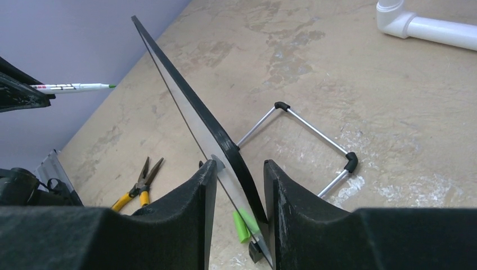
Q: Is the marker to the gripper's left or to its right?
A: Left.
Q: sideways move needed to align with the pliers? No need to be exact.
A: 19 centimetres left.
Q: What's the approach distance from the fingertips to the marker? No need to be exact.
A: Around 14 centimetres.
